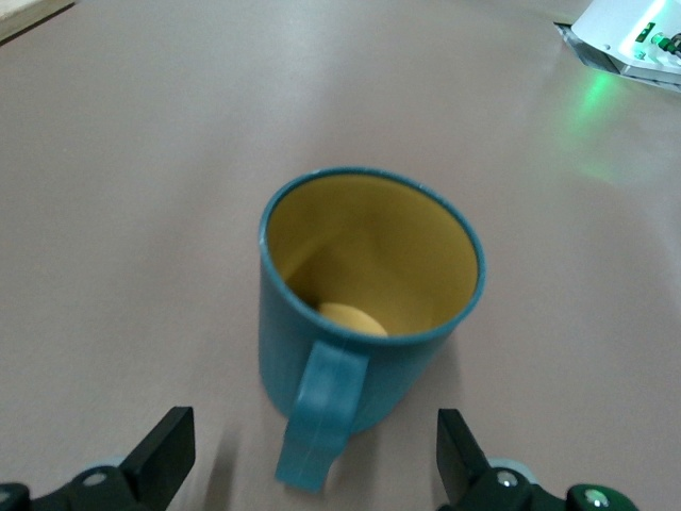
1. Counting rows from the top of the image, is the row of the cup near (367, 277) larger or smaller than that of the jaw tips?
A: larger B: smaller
B
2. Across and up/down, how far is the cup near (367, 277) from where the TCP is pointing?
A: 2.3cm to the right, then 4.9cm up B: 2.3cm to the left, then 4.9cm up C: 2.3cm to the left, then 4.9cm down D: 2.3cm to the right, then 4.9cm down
A
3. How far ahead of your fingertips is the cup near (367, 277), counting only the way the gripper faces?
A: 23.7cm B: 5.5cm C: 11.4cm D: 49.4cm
B
